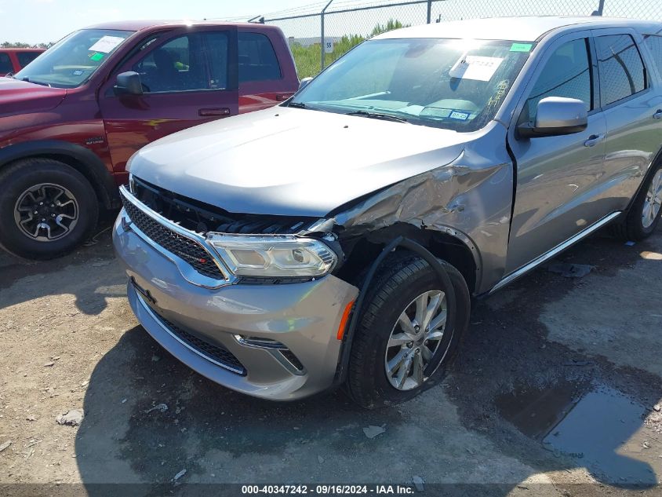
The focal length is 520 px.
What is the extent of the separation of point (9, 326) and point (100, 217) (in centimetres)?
201

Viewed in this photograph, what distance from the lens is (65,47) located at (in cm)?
508

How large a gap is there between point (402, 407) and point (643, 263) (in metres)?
2.95

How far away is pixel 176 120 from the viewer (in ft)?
15.6

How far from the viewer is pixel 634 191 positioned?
4.33m

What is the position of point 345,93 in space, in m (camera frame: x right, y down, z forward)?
(0.10, -1.07, 3.60)

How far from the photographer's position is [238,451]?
7.68ft

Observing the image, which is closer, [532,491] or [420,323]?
[532,491]

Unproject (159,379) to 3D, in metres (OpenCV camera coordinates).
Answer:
(-0.93, 0.71, 2.83)

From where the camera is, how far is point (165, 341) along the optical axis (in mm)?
2604

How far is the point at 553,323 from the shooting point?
3415 millimetres

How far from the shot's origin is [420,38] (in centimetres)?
353

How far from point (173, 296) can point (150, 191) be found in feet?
2.18

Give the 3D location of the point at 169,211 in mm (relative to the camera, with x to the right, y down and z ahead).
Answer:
(-789, -179, 2548)

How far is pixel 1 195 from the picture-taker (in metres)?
3.99

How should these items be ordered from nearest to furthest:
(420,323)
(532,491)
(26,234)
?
(532,491)
(420,323)
(26,234)

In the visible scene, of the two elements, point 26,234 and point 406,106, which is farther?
point 26,234

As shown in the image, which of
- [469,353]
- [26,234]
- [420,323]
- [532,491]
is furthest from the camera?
[26,234]

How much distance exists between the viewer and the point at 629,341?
10.6 feet

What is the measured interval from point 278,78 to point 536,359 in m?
3.89

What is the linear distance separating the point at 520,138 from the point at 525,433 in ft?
4.98

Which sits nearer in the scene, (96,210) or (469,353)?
(469,353)

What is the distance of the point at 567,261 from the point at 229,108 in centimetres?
339
